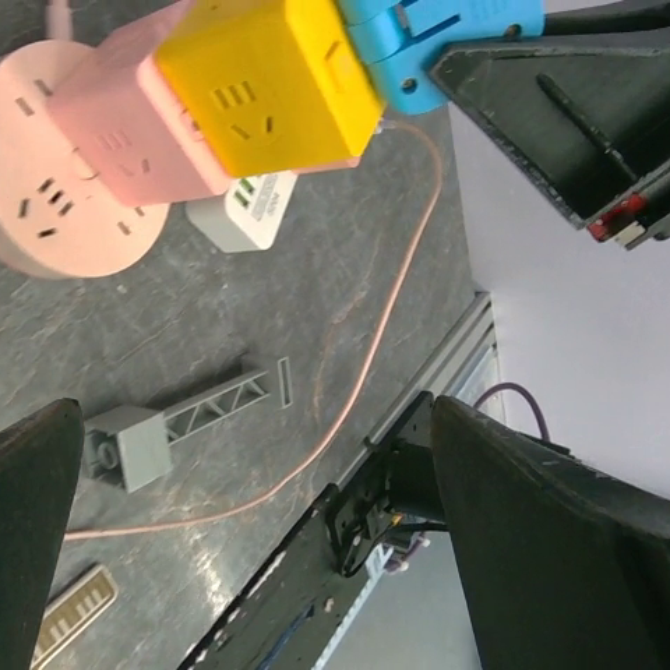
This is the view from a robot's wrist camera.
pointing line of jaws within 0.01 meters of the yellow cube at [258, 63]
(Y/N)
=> N
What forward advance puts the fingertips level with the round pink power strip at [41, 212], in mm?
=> 117 millimeters
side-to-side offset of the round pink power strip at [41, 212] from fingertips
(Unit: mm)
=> left 88 millimeters
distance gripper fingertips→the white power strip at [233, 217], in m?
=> 0.21 meters
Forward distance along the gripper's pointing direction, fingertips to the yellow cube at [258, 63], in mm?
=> 114 millimeters
